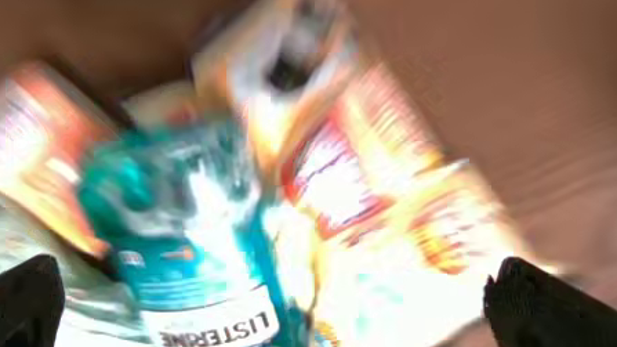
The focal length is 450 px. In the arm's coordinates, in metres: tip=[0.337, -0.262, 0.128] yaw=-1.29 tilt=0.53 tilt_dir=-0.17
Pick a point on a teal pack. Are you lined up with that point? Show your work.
Teal pack: pixel (174, 201)
Where the gripper would land: (220, 217)
Gap right in the image ~ -0.017 m
Gap up in the image ~ 0.007 m
Image right, in the arm's axes = (cos(yaw), sin(yaw)) = (cos(-1.29), sin(-1.29)) = (0.277, -0.961)
Image up, in the arm's axes = (-sin(yaw), cos(yaw)) = (0.961, 0.277)
Move = gap right * image right + gap up * image up = -0.017 * (0.277, -0.961) + 0.007 * (0.961, 0.277) = (0.002, 0.018) m
Target = tip + move = (0.337, -0.262) + (0.002, 0.018) = (0.339, -0.244) m
Distance to move = sqrt(0.002**2 + 0.018**2) = 0.018 m
Lined up (within 0.02 m)? 0.018 < 0.02, so yes
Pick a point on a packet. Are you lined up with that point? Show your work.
Packet: pixel (17, 144)
Where the gripper would land: (220, 217)
Gap right in the image ~ -0.075 m
Gap up in the image ~ 0.027 m
Image right, in the arm's axes = (cos(yaw), sin(yaw)) = (cos(-1.29), sin(-1.29)) = (0.277, -0.961)
Image up, in the arm's axes = (-sin(yaw), cos(yaw)) = (0.961, 0.277)
Move = gap right * image right + gap up * image up = -0.075 * (0.277, -0.961) + 0.027 * (0.961, 0.277) = (0.005, 0.080) m
Target = tip + move = (0.337, -0.262) + (0.005, 0.080) = (0.342, -0.182) m
Distance to move = sqrt(0.005**2 + 0.080**2) = 0.080 m
Lined up (within 0.02 m)? 0.080 >= 0.02, so no
